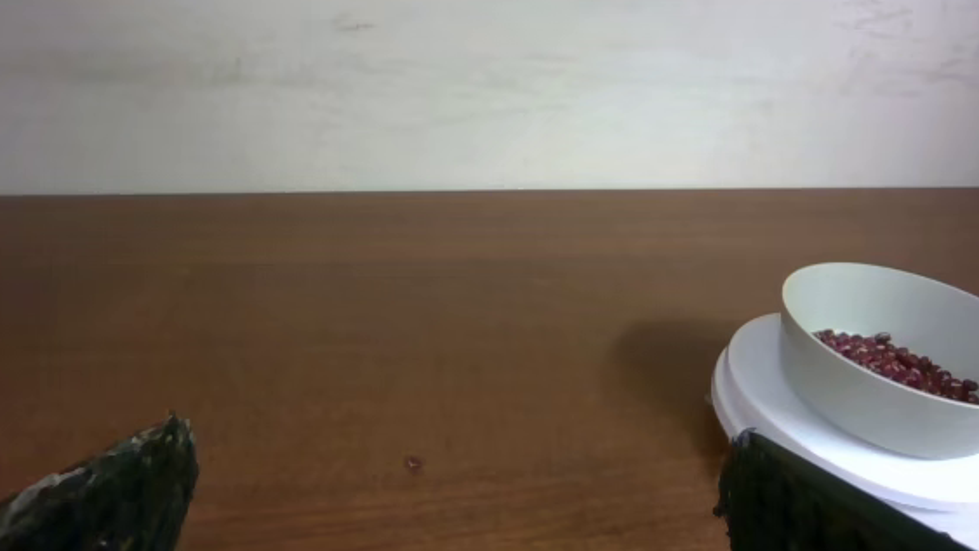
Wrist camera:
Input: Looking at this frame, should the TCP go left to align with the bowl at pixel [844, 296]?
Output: no
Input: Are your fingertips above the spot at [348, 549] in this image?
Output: yes
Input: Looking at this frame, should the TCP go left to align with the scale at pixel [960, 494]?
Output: no
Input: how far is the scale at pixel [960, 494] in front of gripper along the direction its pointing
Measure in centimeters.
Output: 11.1
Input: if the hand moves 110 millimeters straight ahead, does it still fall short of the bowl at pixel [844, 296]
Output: yes
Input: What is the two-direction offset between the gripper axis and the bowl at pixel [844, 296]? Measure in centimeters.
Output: right: 22.7, down: 9.6
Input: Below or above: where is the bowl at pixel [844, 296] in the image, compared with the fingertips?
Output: above
